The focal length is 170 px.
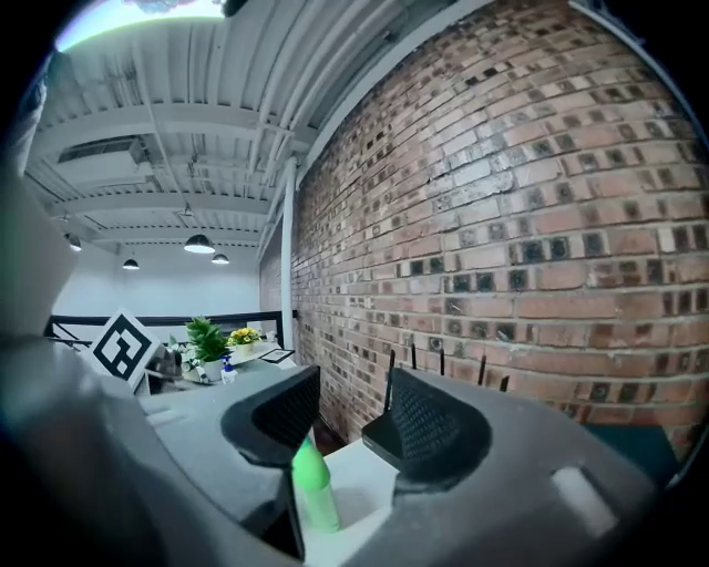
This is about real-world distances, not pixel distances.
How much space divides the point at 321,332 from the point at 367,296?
560 millimetres

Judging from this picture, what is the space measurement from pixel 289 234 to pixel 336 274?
2.444 feet

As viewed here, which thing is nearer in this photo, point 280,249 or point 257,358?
point 257,358

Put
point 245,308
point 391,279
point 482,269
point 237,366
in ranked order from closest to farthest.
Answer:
point 482,269
point 391,279
point 237,366
point 245,308

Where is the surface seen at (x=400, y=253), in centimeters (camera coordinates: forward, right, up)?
(57.8, 15.9, 11.1)

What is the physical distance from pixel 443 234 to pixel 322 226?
873 mm

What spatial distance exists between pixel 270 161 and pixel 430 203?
1.862m

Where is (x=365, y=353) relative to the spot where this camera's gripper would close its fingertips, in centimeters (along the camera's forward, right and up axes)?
(62.7, 4.9, -26.7)

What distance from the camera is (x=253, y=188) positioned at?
95.35 inches

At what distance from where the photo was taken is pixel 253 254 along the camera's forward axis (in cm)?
429.4

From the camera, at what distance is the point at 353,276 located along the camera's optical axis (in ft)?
2.655

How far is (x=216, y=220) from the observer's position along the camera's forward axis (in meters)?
3.283

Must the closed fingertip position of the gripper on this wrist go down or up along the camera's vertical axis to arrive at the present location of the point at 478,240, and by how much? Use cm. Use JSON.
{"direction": "up", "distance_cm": 16.4}

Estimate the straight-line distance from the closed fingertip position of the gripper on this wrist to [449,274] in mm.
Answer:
431

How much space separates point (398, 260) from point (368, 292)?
207 mm

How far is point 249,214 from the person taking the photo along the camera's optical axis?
273.3 cm

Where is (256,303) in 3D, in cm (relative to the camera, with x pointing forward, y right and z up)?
(424.2, -276.5, -55.1)

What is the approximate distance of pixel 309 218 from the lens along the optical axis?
1.343 metres

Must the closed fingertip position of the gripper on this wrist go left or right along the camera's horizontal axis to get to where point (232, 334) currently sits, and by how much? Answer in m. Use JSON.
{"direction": "left", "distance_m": 0.738}

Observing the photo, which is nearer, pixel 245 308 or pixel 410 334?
pixel 410 334

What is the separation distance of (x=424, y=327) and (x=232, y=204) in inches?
141.16

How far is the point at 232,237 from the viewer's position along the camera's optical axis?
3.872m

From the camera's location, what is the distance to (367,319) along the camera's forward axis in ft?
2.376

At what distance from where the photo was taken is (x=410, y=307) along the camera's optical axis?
54.2 centimetres

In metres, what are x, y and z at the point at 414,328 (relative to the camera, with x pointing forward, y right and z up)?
(0.525, 0.195, -0.146)

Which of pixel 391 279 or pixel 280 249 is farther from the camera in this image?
pixel 280 249

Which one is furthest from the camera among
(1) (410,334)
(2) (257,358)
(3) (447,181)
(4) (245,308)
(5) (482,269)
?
(4) (245,308)
